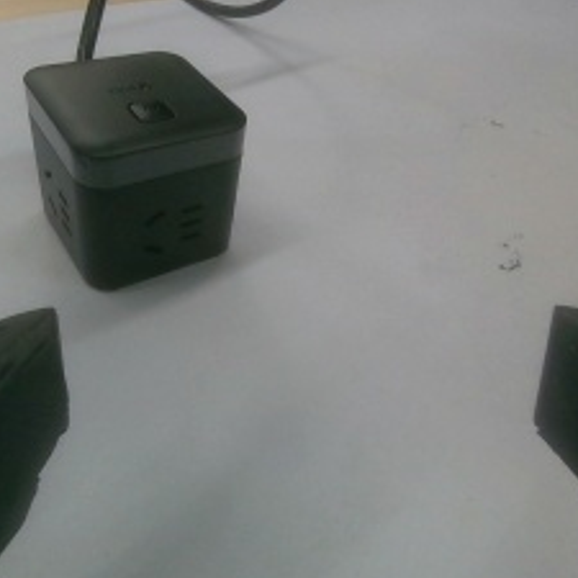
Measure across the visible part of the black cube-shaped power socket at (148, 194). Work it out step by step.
True size ≈ 7.8 cm
Opposite edges: (128, 58), (161, 274)
Apparent size = √((161 - 128)² + (274 - 58)²) = 219 px
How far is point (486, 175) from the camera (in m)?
0.287
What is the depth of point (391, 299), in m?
0.217
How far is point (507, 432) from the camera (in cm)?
18.1
